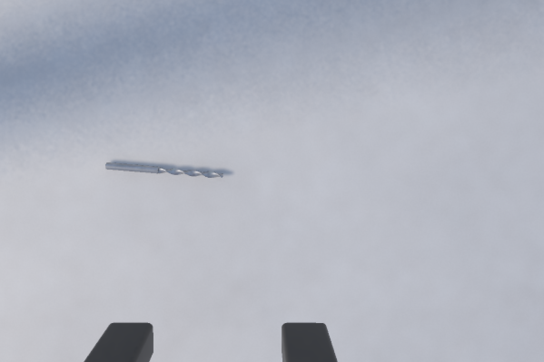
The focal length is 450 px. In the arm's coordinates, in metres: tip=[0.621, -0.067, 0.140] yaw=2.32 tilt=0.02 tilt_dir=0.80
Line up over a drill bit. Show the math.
Drill bit: at (159, 170)
Spot straight below the gripper: (237, 215)
Error right in the picture ≈ -0.038 m
Error up in the picture ≈ 0.023 m
Picture right, in the arm's axes = (cos(yaw), sin(yaw)) = (cos(2.32), sin(2.32)) = (-0.681, 0.732)
Picture up, in the arm's axes = (-sin(yaw), cos(yaw)) = (-0.732, -0.681)
Move = error right * picture right + error up * picture up = -0.038 * (-0.681, 0.732) + 0.023 * (-0.732, -0.681) = (0.009, -0.043) m
Goal = tip + move = (0.621, -0.067) + (0.009, -0.043) = (0.630, -0.110) m
Distance to move = sqrt(0.009^2 + (-0.043)^2) = 0.044 m
Lined up before moving (within 0.02 m)? 0.044 >= 0.02, so no
